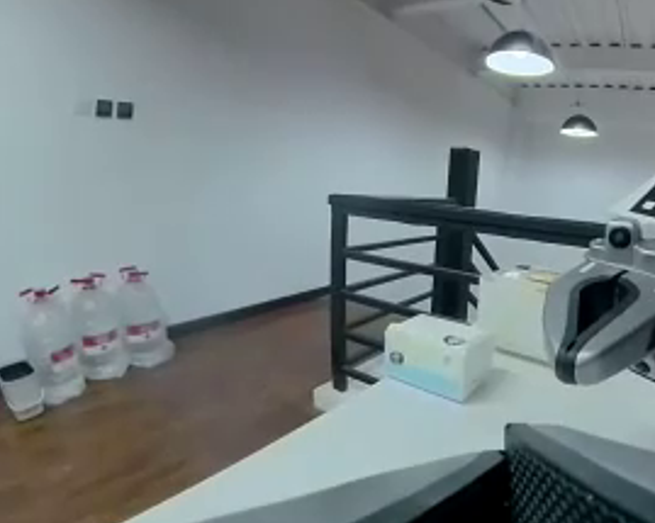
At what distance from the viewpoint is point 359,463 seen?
353mm

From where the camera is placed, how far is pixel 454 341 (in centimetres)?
43.9

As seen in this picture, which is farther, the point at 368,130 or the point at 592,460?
the point at 368,130

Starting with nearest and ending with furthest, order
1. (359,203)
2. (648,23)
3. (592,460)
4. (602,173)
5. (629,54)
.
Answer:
(592,460), (359,203), (648,23), (629,54), (602,173)

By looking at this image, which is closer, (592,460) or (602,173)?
(592,460)

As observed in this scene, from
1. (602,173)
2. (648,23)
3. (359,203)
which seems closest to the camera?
(359,203)

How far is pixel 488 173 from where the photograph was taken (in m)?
4.040

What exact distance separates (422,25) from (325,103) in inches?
52.86

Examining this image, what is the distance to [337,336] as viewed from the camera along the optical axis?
1.504m

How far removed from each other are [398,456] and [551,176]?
4.416m

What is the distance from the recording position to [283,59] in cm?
249.3

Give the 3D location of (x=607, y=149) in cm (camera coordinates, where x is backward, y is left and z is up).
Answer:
(-324.0, -308.5, 135.3)

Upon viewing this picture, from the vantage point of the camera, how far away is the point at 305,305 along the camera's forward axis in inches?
120.18

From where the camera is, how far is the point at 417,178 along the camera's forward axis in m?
3.429

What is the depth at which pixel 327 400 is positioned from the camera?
1516 millimetres

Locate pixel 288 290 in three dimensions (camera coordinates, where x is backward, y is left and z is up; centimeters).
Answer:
(-291.8, 29.4, -21.8)

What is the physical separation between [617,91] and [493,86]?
154.1cm

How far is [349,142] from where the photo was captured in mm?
2941

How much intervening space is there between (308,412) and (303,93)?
2094 mm

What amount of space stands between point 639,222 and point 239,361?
223.6 cm

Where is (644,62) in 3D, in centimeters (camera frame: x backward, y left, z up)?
(-232.9, -282.2, 202.4)

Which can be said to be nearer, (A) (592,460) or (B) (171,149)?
(A) (592,460)

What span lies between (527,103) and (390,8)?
2283 mm
